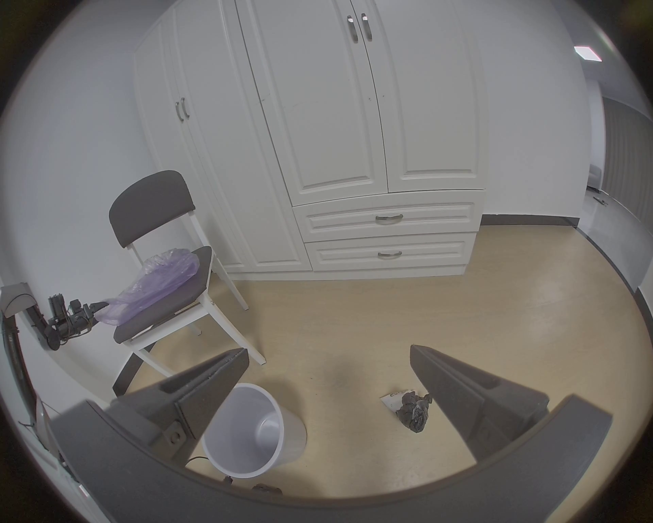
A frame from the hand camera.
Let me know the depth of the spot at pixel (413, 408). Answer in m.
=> Roughly 0.309 m
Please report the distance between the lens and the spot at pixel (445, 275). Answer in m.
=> Roughly 0.798 m
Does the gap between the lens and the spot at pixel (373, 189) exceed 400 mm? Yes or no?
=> Yes
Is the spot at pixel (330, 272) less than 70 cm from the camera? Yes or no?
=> No
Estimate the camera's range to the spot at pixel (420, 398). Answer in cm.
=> Roughly 34.9 cm
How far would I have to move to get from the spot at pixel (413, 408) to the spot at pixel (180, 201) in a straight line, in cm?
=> Roughly 99.7 cm
